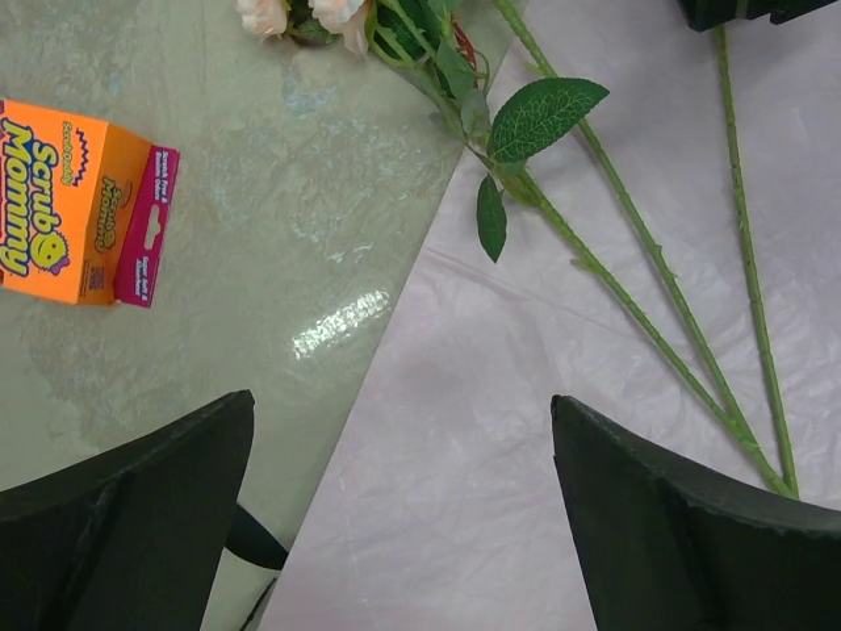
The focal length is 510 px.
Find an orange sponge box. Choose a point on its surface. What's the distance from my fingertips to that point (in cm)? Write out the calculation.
Where the fingertips would meet: pixel (400, 404), depth ≈ 14.8 cm
Orange sponge box: pixel (71, 170), depth ≈ 27.7 cm
Ahead = object depth − fingertip depth = 27.7 − 14.8 = 12.9 cm
Right of the fingertips ≈ -18.8 cm
Down from the fingertips ≈ -10.6 cm
Distance = √(ahead² + right² + down²) = √(12.9² + (-18.8)² + (-10.6)²) = 25.1 cm
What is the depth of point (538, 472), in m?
0.300
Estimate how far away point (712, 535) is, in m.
0.067
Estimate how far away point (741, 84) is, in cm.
28.4
